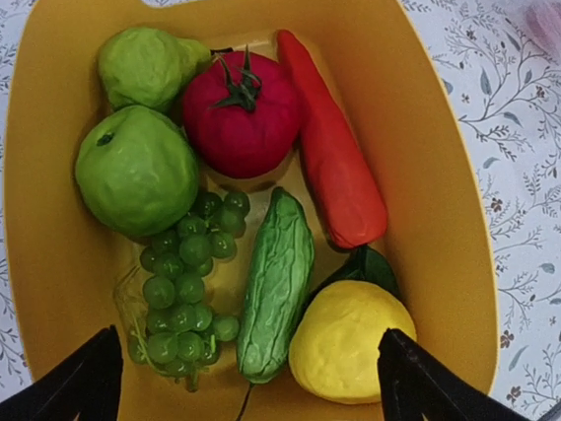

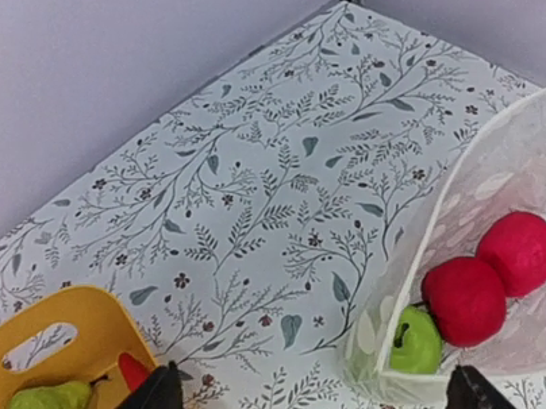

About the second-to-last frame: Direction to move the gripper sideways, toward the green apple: left.
